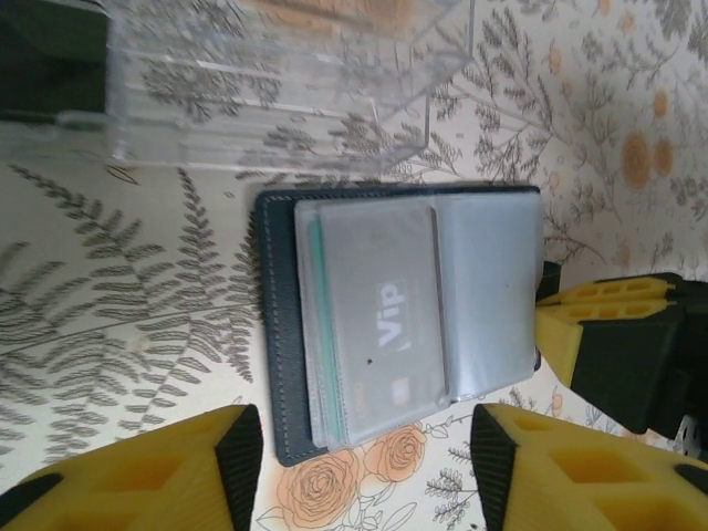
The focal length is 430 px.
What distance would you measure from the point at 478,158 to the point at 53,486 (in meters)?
0.20

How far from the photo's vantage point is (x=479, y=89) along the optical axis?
0.21 meters

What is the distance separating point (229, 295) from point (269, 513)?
8.6 cm

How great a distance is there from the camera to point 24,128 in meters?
0.12

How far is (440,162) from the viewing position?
0.20 metres

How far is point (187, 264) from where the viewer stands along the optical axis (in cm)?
14.4

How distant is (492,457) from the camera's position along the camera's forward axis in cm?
8.0

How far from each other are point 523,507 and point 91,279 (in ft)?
0.42

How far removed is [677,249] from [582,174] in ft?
0.47

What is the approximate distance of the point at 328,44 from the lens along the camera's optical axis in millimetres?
168

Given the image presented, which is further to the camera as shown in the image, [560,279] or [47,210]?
[560,279]

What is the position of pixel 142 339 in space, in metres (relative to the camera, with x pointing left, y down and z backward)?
(0.069, 0.023, -0.138)

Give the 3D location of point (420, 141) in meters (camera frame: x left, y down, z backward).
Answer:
(-0.029, -0.057, -0.195)

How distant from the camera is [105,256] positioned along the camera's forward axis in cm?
13.1

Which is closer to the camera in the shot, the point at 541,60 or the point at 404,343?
the point at 404,343

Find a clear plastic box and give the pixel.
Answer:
(276,99)

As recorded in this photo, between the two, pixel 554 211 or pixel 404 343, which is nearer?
pixel 404 343

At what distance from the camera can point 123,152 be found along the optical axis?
0.13m
